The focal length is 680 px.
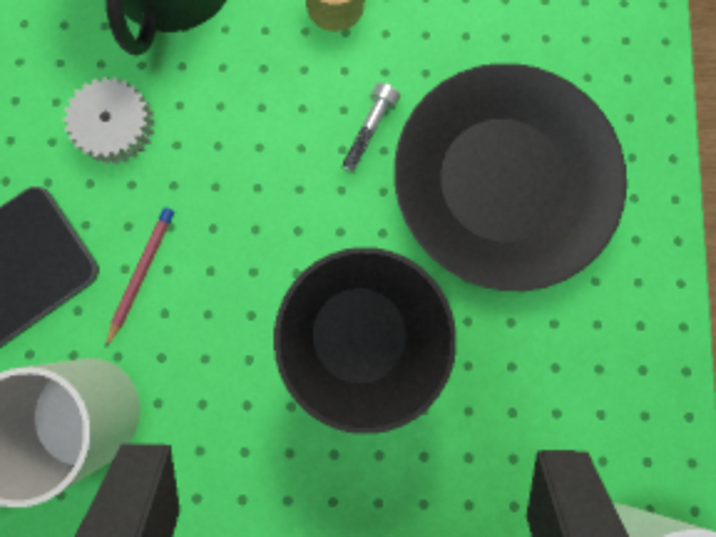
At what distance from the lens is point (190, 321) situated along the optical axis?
1.416ft

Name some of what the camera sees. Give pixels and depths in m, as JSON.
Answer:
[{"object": "pencil", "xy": [140, 272], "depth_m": 0.425}, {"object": "plate", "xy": [510, 177], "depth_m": 0.441}, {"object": "bolt", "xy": [371, 123], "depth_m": 0.430}, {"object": "gear", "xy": [110, 120], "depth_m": 0.418}, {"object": "mug", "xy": [41, 433], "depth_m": 0.420}, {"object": "cup", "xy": [364, 341], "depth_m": 0.430}]

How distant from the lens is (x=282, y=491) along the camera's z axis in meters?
0.426

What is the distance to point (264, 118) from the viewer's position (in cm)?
44.3

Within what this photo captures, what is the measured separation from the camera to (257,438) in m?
0.428

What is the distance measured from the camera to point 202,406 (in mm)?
428

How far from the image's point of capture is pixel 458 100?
43.4cm

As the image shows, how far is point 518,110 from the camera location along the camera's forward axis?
17.37 inches

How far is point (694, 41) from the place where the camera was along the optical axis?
118.2 cm
